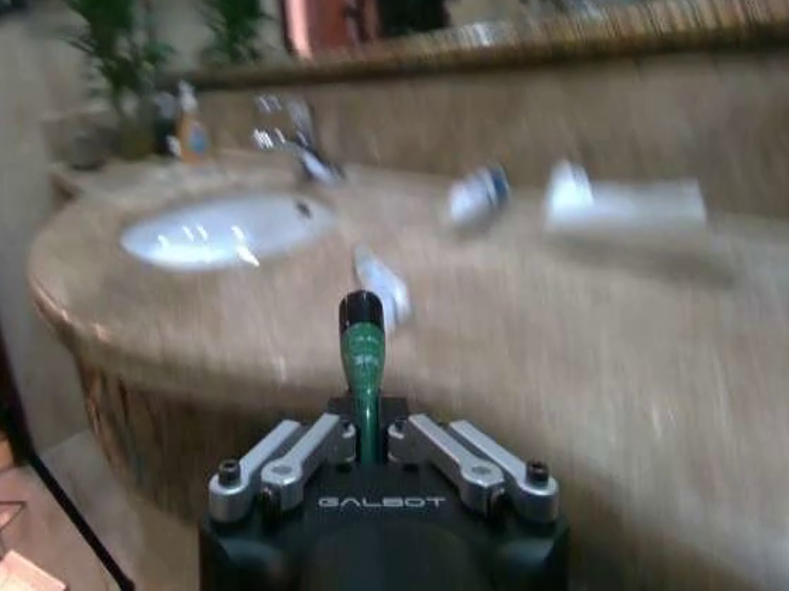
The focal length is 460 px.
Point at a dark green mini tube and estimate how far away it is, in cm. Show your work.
Pixel: (362, 333)
Opposite edges: (346, 377), (381, 377)
Size in the image = 381 - 346 = 35 px
Physical size ≈ 1.6 cm
Depth = focal length * physical size / size in the image = 460 * 1.6 / 35 = 21.0 cm
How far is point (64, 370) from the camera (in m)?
1.64
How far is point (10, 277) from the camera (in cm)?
147.0
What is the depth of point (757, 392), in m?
0.27
